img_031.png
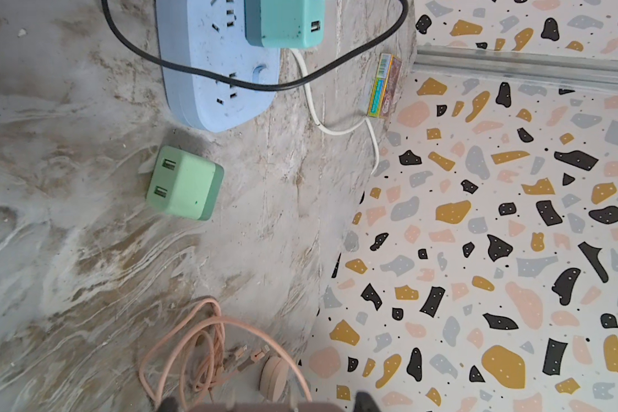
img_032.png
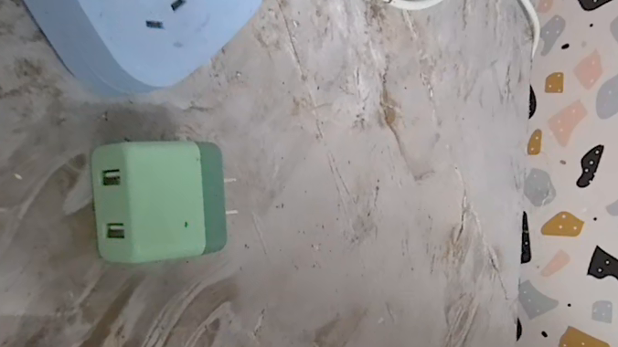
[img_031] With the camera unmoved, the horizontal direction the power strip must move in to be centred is right.
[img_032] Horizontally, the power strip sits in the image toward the left.
